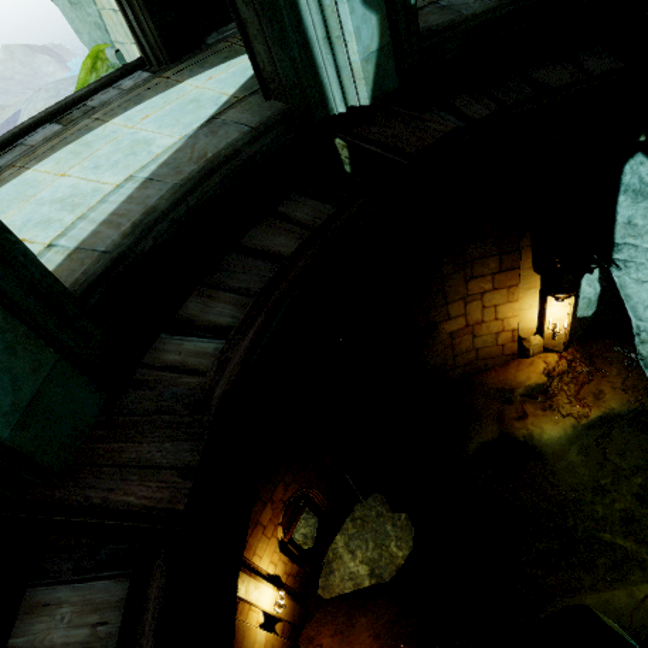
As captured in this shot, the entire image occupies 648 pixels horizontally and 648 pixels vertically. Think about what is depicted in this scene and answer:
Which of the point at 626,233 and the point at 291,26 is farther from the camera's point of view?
the point at 626,233

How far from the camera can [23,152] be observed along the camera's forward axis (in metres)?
4.97

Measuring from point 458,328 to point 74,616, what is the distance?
32.4ft

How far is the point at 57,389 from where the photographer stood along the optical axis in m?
1.97

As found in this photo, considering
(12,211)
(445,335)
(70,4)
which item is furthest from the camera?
(445,335)

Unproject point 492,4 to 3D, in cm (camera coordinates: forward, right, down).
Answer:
(373, 145, -274)

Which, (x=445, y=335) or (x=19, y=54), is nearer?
(x=445, y=335)

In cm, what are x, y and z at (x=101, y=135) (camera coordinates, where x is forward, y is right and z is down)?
(460, -227, -194)

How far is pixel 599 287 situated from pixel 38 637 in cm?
1272

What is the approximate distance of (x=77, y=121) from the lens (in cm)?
517

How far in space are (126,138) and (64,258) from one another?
181 centimetres

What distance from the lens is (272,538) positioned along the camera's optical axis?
10963 millimetres

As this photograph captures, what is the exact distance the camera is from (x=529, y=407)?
38.5ft

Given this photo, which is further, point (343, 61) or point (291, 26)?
point (343, 61)

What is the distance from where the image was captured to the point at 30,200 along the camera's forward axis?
399 cm

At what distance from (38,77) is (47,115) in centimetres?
9437

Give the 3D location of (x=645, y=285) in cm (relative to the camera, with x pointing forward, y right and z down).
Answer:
(398, 288, -35)

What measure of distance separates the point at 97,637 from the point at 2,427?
1.01 metres

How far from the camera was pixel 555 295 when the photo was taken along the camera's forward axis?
955cm

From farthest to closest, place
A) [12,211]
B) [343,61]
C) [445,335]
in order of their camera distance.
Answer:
[445,335]
[12,211]
[343,61]

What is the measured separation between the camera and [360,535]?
1383 cm

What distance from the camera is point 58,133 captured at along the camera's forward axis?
16.6 ft

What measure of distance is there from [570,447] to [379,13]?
1145 cm
